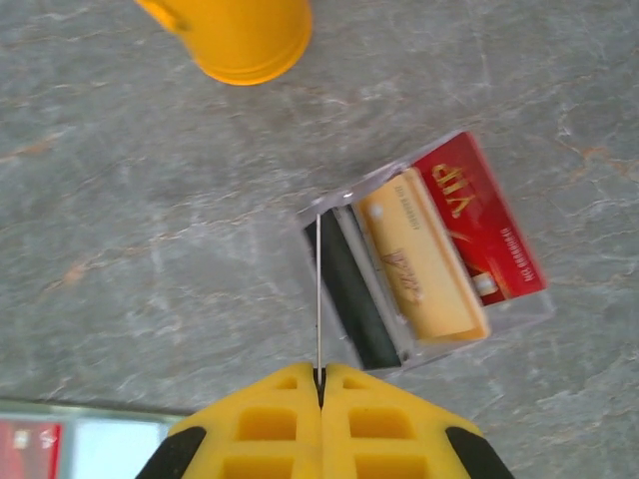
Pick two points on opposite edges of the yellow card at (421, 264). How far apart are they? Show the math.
Physical size: about 9.0 cm
Endpoints: (384, 184), (456, 341)
Size in the image = sqrt((456 - 384)^2 + (341 - 184)^2) = 173 px
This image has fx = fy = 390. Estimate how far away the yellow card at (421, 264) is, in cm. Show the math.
Distance from the camera = focal length * physical size / size in the image = 390 * 9.0 / 173 = 20.3 cm
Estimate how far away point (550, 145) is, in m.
0.257
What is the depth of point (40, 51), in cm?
29.4
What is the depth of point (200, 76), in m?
0.282
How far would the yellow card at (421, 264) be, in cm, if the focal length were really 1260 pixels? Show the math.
Distance from the camera = focal length * physical size / size in the image = 1260 * 9.0 / 173 = 65.5 cm
